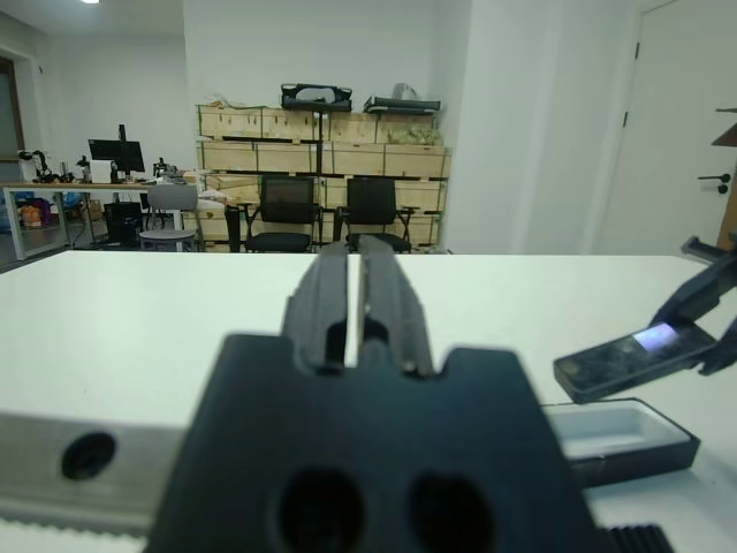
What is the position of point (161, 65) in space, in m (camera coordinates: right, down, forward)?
(-2.010, -2.264, 3.561)

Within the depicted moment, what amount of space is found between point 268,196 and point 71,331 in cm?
237.4

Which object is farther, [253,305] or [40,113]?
[40,113]

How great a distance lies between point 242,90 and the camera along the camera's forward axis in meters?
3.25

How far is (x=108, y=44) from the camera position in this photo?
347.9cm

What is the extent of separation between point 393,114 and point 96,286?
3067 mm

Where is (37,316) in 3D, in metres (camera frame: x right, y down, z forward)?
(-0.377, 0.045, 0.401)

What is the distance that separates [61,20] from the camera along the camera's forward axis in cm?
332.7

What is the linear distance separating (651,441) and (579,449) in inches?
2.05

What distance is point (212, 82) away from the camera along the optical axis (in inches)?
126.62

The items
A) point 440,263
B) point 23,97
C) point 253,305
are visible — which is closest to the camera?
point 253,305

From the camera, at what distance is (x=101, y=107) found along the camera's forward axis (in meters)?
3.66

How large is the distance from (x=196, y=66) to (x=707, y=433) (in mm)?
4005

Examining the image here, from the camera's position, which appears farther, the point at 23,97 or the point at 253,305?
the point at 23,97

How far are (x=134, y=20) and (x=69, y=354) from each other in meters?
4.55

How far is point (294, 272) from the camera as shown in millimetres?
580

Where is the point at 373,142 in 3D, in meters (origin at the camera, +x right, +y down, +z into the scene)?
(0.201, -1.244, 3.092)

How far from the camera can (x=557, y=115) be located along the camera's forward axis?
262.8 cm

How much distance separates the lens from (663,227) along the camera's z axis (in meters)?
2.11

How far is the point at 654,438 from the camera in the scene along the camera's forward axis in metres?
0.23

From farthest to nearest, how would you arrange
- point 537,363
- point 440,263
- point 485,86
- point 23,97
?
point 23,97 → point 485,86 → point 440,263 → point 537,363

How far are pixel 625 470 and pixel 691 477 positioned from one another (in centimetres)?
5.2

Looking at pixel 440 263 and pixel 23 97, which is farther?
pixel 23 97
